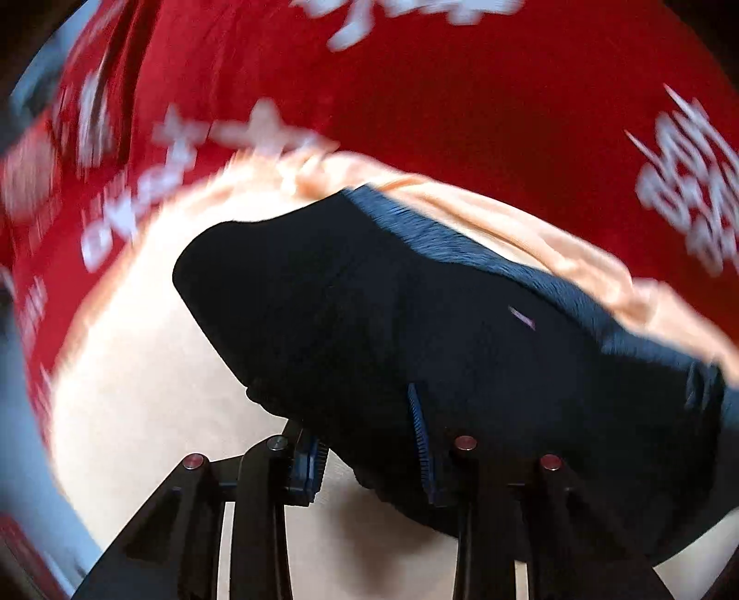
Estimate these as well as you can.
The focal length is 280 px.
[request] 50 centimeters: is the spot at x=428, y=187 farther than that from the camera?
[reply] no
[request] In terms of distance from the camera, does the spot at x=441, y=149 exceed the spot at x=485, y=294?
[reply] yes
[request] How far are the spot at x=485, y=294 and the spot at x=428, y=187 from each other? Answer in centimetres.
[reply] 12.6
